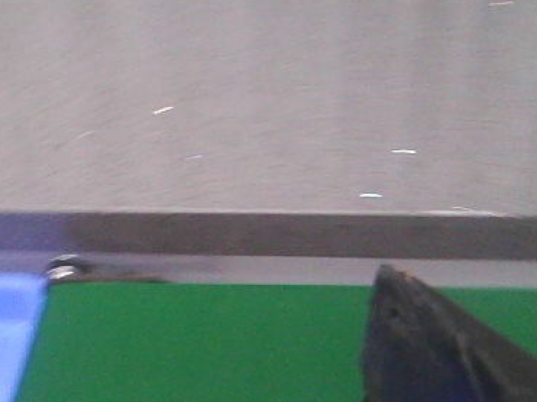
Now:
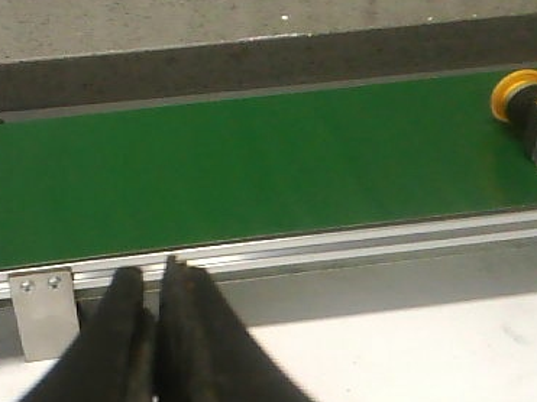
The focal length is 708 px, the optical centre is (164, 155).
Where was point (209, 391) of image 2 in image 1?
on the gripper
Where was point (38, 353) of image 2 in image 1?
out of view
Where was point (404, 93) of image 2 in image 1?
out of view
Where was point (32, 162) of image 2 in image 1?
[188, 339]
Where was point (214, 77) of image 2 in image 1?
[388, 246]
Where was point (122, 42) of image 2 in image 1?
[288, 199]
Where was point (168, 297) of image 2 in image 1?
on the gripper
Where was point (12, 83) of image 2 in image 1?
[169, 232]
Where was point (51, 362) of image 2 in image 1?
out of view
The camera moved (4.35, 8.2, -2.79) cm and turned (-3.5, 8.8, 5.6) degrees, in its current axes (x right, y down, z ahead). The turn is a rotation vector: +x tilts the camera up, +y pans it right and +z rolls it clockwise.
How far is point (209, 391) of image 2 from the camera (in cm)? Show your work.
Same point in image 1: it moves with the camera, so can't triangulate
Depth by eye ≈ 8.1 cm
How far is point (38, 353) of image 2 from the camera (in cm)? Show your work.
Same point in image 1: out of view, so can't triangulate
Depth by eye ≈ 41.2 cm
